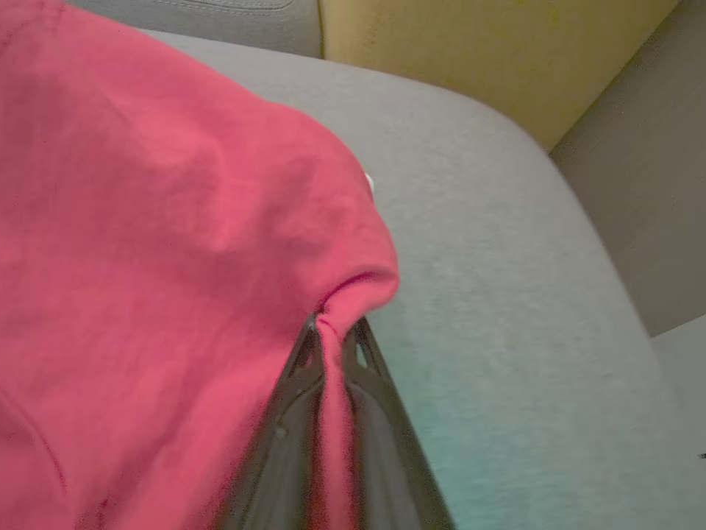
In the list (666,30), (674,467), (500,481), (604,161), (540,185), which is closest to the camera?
(500,481)

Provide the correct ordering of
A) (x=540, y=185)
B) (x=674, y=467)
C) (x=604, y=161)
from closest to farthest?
(x=674, y=467) → (x=540, y=185) → (x=604, y=161)

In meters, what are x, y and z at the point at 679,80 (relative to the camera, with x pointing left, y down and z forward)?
(-0.336, -0.190, 0.392)

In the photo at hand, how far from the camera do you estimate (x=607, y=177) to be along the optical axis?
0.46 metres

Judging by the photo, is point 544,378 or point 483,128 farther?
point 483,128

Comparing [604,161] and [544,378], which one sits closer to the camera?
[544,378]

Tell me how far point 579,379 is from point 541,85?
345 mm

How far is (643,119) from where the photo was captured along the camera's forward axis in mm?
425

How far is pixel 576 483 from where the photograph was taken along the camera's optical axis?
5.28 inches

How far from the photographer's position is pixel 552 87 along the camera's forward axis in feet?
1.31

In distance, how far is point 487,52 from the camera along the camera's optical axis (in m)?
0.36

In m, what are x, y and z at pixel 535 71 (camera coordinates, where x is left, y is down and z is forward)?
(-0.181, -0.193, 0.384)

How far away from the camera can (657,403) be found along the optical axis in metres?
0.17

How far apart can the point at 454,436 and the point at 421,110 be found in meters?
0.22

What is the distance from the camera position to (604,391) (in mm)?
164

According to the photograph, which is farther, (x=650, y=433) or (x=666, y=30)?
(x=666, y=30)

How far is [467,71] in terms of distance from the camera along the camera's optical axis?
37.8 cm

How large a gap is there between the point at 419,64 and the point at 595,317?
294 mm

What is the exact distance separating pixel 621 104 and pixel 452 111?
0.914ft

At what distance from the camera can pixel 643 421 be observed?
161mm

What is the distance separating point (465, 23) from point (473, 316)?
0.30m

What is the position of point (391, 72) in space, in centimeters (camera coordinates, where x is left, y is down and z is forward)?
(-3.9, -19.5, 38.7)

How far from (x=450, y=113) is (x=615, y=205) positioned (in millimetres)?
300
